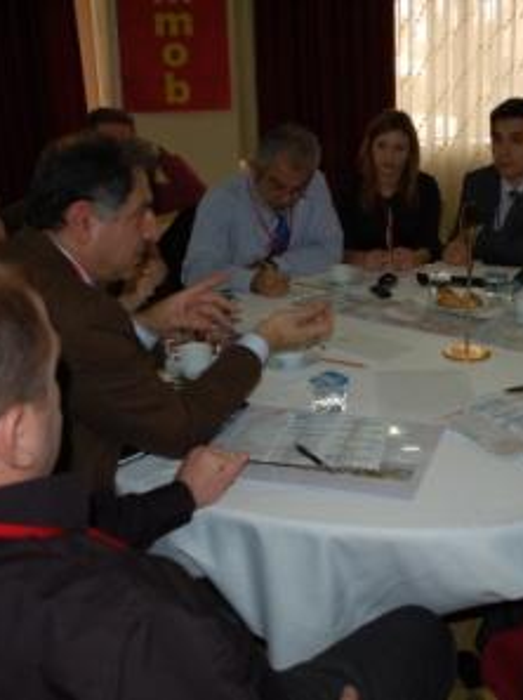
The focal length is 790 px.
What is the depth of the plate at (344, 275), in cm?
257.5
